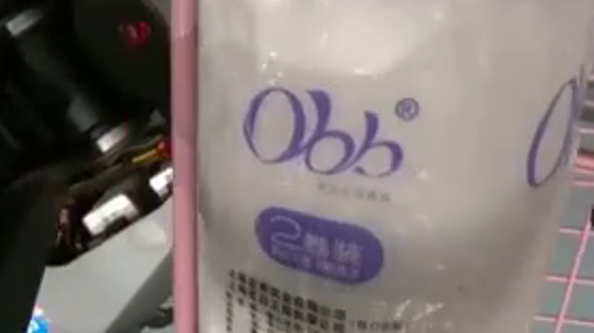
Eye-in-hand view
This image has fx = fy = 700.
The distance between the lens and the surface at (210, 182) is 139 millimetres.
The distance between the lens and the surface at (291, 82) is 118 millimetres.
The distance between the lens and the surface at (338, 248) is 126 millimetres.
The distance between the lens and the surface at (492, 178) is 124 millimetres.
